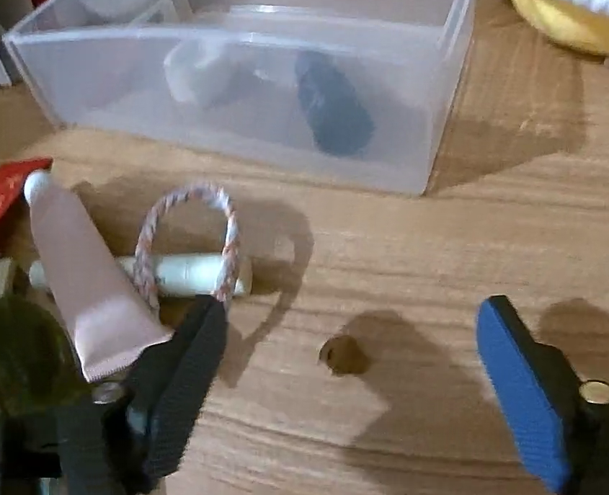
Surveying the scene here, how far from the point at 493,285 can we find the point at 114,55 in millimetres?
193

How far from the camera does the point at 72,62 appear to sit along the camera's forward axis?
7.97 inches

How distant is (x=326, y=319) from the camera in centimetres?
16.1

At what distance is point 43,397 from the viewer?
12.6 centimetres

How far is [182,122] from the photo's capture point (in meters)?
0.210

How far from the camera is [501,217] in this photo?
17.1 centimetres

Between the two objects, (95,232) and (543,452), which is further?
(95,232)

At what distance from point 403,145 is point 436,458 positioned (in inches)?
4.43

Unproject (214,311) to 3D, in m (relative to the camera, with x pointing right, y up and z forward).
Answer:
(-0.022, -0.016, 0.106)

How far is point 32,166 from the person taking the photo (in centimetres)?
24.5

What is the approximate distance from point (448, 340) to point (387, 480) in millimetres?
53

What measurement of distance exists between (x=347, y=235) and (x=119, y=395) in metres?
0.121

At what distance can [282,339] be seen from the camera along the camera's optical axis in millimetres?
159

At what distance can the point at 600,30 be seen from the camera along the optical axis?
174mm

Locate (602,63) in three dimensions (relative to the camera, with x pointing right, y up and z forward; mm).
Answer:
(188, 112, 217)

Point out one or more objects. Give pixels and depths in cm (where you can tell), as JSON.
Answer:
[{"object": "pink tube", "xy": [83, 282], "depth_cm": 15.5}, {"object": "clear plastic bin", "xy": [241, 117]}]

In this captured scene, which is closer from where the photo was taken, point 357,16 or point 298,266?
point 298,266

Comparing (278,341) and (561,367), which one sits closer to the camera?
(561,367)
